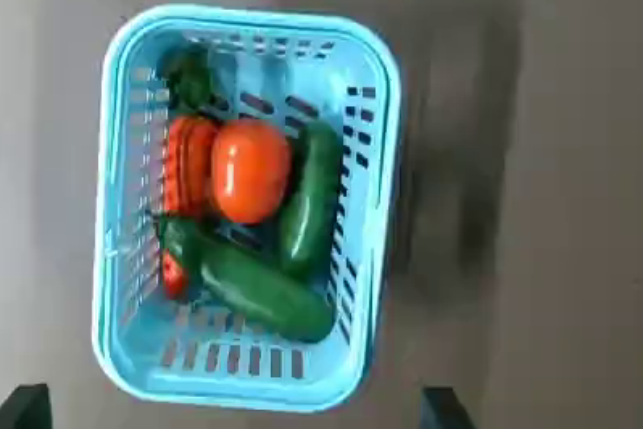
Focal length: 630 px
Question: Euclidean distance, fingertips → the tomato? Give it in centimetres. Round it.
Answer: 35 centimetres

